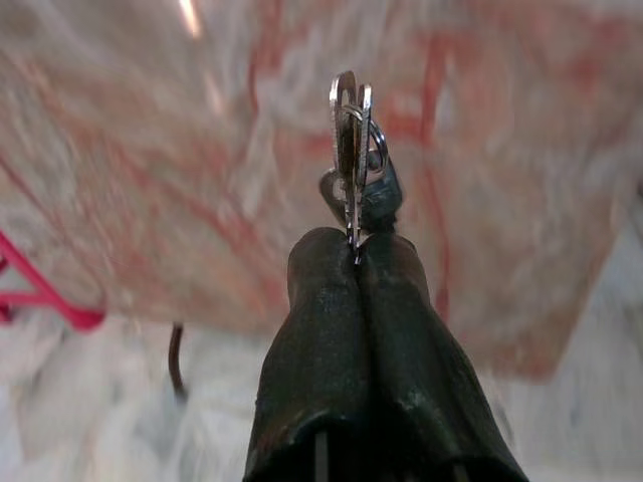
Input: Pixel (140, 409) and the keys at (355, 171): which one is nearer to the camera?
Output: the keys at (355, 171)
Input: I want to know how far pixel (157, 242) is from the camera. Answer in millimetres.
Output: 589 millimetres
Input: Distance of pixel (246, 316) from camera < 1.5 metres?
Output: yes
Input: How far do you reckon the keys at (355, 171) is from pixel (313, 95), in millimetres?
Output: 288 millimetres
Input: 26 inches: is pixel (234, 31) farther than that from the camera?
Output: no
